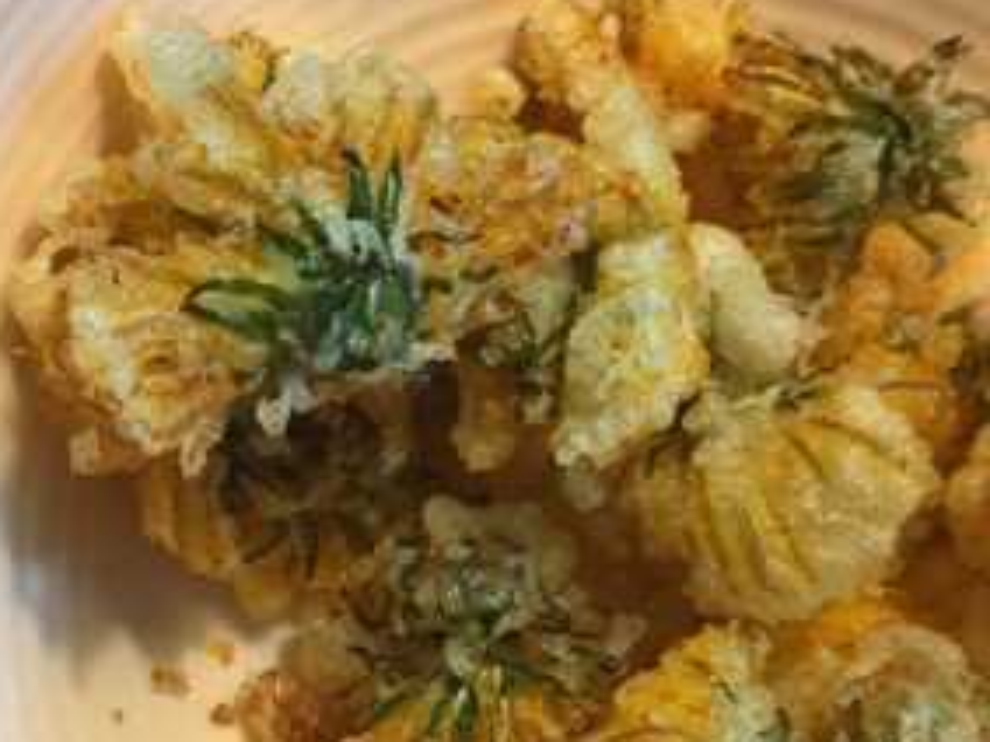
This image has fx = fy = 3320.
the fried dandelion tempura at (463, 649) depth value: 0.31 m
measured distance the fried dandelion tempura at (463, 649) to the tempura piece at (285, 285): 0.04 m
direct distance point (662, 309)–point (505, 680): 0.04 m
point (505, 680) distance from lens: 0.31 m
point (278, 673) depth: 0.33 m
